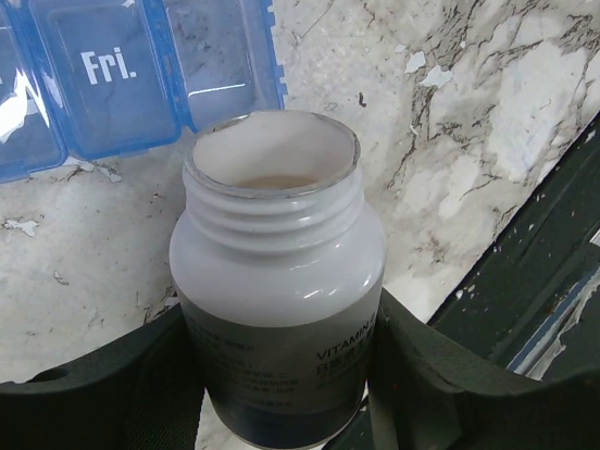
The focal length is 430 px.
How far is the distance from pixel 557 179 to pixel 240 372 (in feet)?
0.559

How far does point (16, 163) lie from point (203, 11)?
2.60 inches

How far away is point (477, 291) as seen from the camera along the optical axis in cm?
19.4

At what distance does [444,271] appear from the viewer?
0.183 m

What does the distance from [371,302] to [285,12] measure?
94 mm

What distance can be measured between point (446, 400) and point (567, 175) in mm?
173

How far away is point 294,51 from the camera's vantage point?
0.452ft

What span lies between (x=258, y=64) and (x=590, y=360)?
237mm

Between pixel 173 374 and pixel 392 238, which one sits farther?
pixel 392 238

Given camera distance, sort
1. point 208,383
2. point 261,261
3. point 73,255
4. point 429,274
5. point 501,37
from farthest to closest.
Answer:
point 429,274, point 501,37, point 73,255, point 208,383, point 261,261

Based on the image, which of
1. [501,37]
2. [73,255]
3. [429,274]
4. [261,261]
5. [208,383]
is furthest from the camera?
[429,274]

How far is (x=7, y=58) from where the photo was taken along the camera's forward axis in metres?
0.096

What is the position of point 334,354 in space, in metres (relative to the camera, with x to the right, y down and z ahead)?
(0.008, 0.029, 0.094)

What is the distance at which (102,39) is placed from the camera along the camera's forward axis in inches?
3.97

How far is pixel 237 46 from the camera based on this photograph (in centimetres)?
13.2

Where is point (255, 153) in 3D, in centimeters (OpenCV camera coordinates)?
(-1.0, -1.6, 9.9)

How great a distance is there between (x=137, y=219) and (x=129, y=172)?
0.049ft

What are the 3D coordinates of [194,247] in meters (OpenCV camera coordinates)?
(-0.022, 0.005, 0.087)

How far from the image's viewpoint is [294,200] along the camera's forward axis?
0.075 meters

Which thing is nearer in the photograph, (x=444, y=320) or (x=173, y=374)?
(x=173, y=374)

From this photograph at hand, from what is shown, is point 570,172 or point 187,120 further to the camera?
point 570,172

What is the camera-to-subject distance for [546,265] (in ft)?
0.668

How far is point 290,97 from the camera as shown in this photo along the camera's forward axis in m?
0.141
